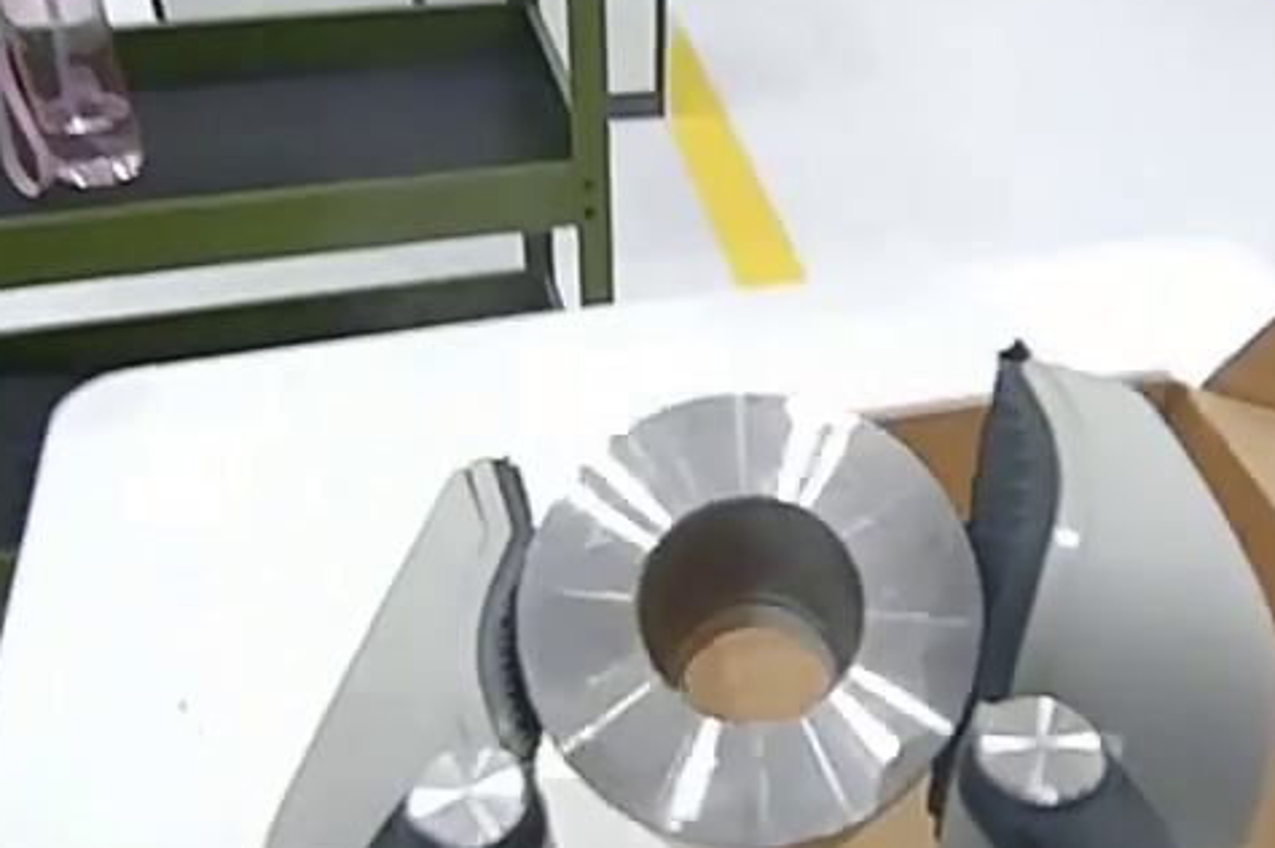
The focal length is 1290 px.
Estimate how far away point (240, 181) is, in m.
1.044
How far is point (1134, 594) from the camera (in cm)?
10.4
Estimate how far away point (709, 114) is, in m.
2.059
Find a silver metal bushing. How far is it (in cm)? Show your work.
Position in the image: (645, 546)
Edges: (590, 786), (916, 459)
Span in pixels = √((916 - 590)² + (786 - 459)²) = 462 px
Actual span ≈ 4.0 cm
Depth = focal length × actual span / span in pixels = 1290 × 4.0 / 462 = 11.2 cm
